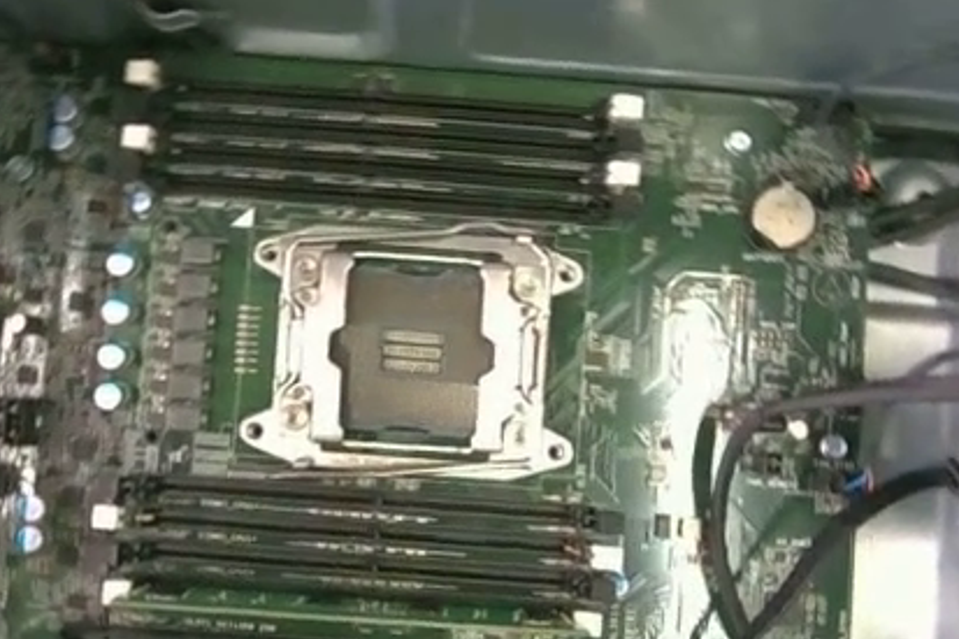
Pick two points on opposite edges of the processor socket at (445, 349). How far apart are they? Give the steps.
Actual size ≈ 8.3 cm
Endpoints: (277, 341), (544, 355)
Apparent size = √((544 - 277)² + (355 - 341)²) = 267 px
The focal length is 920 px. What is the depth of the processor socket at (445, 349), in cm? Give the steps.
Depth = focal length · actual size / apparent size = 920 · 8.3 / 267 = 28.6 cm
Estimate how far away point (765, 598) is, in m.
0.285
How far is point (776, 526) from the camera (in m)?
0.286
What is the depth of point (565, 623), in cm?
27.6
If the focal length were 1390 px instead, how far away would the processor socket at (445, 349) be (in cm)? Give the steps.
Depth = focal length · actual size / apparent size = 1390 · 8.3 / 267 = 43.2 cm
